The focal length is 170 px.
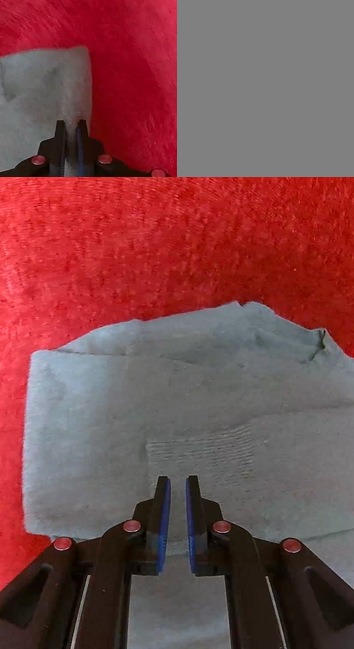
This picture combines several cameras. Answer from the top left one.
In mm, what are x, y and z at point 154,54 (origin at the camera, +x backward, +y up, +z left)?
(-154, 31, -63)

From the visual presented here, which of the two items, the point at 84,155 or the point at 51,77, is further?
the point at 51,77

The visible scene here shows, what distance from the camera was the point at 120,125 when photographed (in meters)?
0.153

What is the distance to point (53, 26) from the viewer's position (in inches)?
7.49

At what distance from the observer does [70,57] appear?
159 millimetres

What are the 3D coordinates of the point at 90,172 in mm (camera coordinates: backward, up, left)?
(-78, -40, -2)

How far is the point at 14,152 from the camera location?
0.158 metres

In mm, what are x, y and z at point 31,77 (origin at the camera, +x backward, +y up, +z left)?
(-174, 11, 59)

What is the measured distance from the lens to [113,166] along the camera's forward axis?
0.079 metres

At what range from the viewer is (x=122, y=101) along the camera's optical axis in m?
0.156

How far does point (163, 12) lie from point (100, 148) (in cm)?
14.3

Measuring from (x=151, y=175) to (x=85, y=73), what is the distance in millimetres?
96

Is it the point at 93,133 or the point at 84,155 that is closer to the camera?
the point at 84,155

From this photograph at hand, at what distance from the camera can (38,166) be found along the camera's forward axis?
76 mm

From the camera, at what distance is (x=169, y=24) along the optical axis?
151 millimetres

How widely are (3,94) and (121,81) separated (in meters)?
0.130

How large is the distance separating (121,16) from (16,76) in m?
0.130

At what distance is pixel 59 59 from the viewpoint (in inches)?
6.56

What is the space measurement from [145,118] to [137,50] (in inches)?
2.51

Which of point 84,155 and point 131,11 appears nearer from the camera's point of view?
point 84,155

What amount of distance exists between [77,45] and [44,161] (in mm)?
130
